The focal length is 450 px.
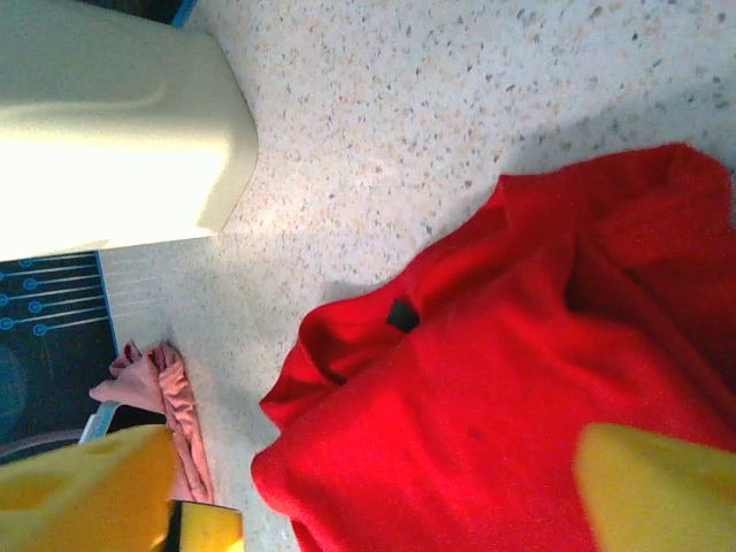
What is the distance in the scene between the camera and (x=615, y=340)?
0.414ft

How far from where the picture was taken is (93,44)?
251 millimetres

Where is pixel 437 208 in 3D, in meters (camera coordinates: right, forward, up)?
(0.029, 0.196, 0.031)

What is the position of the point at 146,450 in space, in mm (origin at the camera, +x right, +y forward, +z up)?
(-42, 84, -32)

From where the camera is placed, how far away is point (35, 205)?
0.243 m

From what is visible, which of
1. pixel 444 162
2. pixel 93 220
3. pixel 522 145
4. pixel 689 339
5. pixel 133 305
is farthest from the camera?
pixel 133 305

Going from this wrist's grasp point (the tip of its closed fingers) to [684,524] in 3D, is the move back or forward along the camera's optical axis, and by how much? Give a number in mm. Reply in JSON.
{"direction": "back", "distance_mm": 29}

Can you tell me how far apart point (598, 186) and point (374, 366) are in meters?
0.116

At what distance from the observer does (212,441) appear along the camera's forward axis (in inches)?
17.61

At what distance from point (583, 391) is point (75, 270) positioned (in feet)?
2.709

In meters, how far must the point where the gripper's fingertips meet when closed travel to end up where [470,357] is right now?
0.077

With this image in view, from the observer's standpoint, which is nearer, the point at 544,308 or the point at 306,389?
the point at 544,308

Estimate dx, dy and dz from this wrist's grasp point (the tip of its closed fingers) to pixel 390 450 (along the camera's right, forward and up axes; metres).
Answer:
(0.008, 0.104, -0.040)

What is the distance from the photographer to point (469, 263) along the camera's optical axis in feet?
0.550

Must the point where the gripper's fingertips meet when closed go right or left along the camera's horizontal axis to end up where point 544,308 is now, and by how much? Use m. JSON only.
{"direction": "right", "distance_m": 0.052}

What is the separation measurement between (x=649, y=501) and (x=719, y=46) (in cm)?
11.8

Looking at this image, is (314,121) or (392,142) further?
(314,121)

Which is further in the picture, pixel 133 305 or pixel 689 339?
pixel 133 305

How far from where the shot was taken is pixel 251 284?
1.097 ft

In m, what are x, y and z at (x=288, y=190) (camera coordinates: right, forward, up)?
(-0.051, 0.280, 0.056)

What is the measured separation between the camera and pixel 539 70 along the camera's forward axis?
0.505 feet

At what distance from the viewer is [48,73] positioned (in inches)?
8.94

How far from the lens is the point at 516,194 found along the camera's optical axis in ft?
0.495

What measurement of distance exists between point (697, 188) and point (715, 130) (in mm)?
19

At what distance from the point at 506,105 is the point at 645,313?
0.088 meters

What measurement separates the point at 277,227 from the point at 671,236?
22.5cm

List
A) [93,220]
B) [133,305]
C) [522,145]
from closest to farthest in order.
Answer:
[522,145]
[93,220]
[133,305]
